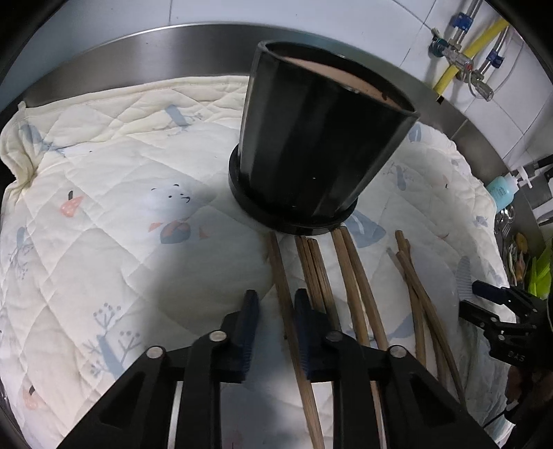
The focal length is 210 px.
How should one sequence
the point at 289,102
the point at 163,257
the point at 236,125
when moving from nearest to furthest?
1. the point at 289,102
2. the point at 163,257
3. the point at 236,125

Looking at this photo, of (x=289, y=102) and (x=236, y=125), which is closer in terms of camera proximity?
(x=289, y=102)

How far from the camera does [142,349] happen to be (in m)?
0.10

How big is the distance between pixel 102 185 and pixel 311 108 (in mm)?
178

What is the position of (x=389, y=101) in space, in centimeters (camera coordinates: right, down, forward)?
(8.1, -10.0, 11.4)

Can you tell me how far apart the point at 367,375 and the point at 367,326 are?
9.1 centimetres

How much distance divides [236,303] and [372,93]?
0.591 feet

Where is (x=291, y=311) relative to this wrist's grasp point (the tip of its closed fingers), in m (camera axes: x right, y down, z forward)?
(0.010, 0.010, -0.002)

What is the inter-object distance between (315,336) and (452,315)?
188mm

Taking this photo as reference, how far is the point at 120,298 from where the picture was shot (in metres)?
0.11

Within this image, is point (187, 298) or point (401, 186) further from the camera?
point (401, 186)

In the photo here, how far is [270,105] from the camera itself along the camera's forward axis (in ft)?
0.29

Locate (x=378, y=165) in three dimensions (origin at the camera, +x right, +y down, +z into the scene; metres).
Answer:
(0.059, -0.043, 0.108)

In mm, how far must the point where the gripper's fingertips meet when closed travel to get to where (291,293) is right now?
11

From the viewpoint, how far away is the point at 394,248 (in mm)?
176

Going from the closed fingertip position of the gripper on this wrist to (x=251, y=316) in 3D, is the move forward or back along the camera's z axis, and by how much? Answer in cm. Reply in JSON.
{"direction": "back", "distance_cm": 3.2}

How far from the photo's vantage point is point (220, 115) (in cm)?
19.9

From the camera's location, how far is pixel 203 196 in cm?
15.4

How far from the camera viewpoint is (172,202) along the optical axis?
145 millimetres

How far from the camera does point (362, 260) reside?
161mm

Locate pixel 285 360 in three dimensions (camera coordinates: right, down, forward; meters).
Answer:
(0.005, 0.073, 0.115)

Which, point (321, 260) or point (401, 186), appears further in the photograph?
point (401, 186)

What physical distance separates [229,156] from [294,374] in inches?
7.04

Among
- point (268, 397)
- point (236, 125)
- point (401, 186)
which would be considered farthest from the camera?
point (401, 186)

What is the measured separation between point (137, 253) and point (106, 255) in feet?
0.09

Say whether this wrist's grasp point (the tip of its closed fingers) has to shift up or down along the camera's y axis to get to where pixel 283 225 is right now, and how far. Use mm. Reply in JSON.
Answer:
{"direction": "up", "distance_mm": 45}

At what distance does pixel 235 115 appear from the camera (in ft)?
0.67
